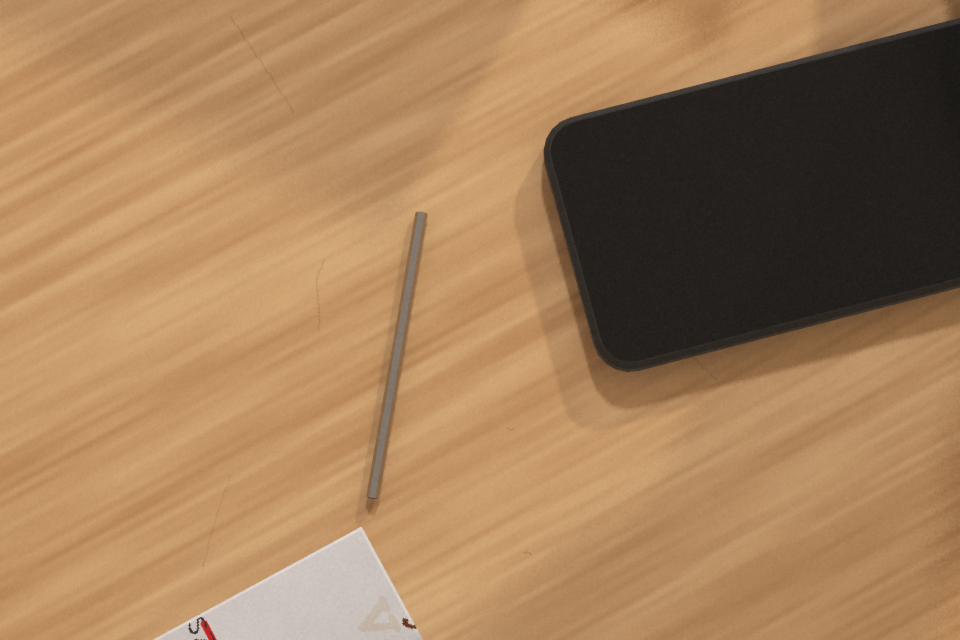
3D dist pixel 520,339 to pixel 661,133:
71 millimetres
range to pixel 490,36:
993 millimetres
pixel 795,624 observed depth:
964 millimetres
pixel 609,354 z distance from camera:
969 millimetres
